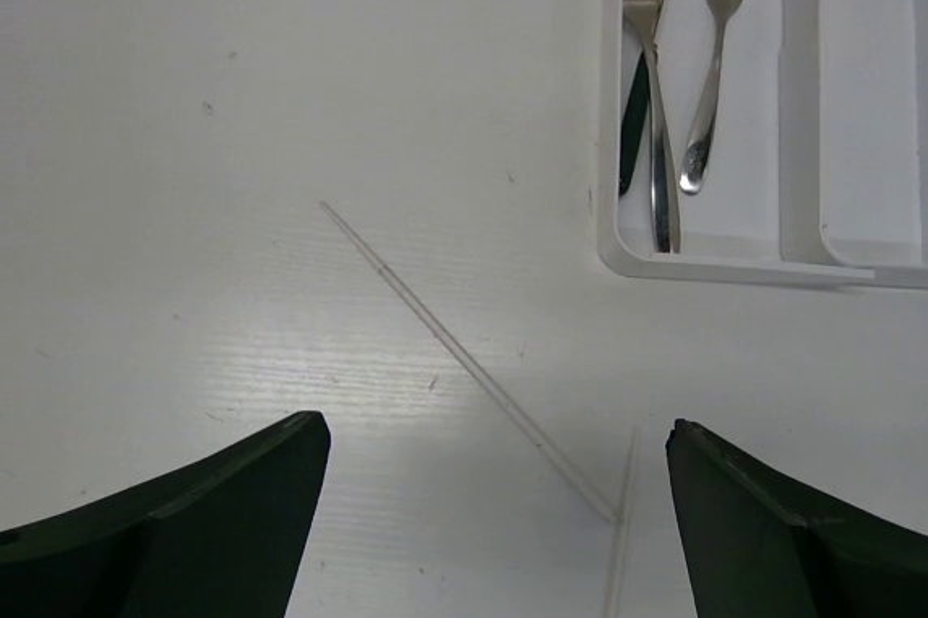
the silver fork seen at (730, 0) range from camera ... 0.363 m
the dark handle seen at (636, 111) range from camera ... 0.349 m
sideways offset of the silver fork seen at (730, 0) from fingertips ... right: 0.125 m
side shift to align with the dark handle seen at (636, 111) ... right: 0.069 m
